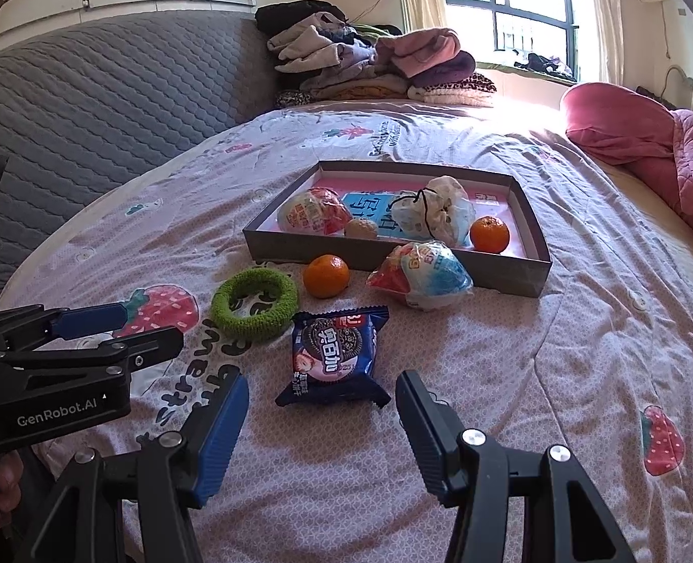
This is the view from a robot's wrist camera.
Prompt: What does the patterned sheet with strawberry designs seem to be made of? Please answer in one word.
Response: Fabric

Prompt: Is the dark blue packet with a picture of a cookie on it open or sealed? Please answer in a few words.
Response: It appears sealed.

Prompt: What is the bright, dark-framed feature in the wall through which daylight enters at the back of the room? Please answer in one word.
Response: Window

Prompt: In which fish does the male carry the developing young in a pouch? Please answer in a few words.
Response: The seahorse

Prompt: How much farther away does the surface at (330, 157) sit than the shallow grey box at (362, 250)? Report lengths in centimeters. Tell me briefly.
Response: Approximately 27.2 centimetres.

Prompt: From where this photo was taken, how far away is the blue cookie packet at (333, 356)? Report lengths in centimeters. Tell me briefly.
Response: The depth is 18.3 centimetres.

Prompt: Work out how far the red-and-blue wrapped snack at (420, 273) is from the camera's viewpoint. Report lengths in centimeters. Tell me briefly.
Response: Around 21.2 centimetres.

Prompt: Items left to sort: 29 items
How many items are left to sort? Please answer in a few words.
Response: 29 items

